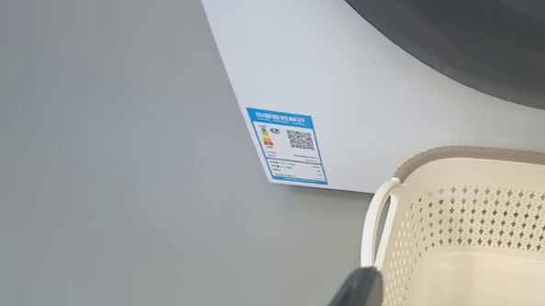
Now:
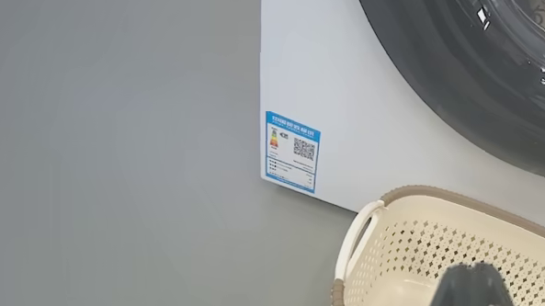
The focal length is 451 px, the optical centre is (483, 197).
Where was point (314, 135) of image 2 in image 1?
[306, 121]
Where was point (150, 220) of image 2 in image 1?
[167, 256]
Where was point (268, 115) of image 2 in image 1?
[251, 112]
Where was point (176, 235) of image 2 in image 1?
[198, 266]
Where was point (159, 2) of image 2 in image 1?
[120, 21]
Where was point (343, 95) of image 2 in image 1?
[318, 69]
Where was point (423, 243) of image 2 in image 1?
[456, 211]
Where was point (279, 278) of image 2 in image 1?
[315, 285]
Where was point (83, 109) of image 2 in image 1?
[73, 158]
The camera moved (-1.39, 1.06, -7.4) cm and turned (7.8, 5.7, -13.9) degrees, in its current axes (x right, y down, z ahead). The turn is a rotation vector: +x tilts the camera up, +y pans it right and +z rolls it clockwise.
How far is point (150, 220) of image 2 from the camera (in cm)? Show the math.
Match in image 1: (167, 256)
Lens distortion: too large to triangulate
Depth by eye: about 49.6 cm
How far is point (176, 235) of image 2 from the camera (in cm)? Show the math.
Match in image 1: (198, 266)
Lens distortion: small
Corrected for the turn = (198, 266) rotated by (-7.8, -5.7, 13.9) degrees = (107, 253)
Parallax in x = 107 - 176 = -69 px
Pixels from centre = 107 - 483 = -376 px
Depth = (focal length * move right - pixels from centre * move ahead) / parallax = (451 * (-1.39) - (-376) * (-7.4)) / (-69) = (-626.89 - 2782.4) / (-69) = -3409.29 / (-69) = 49.4 cm
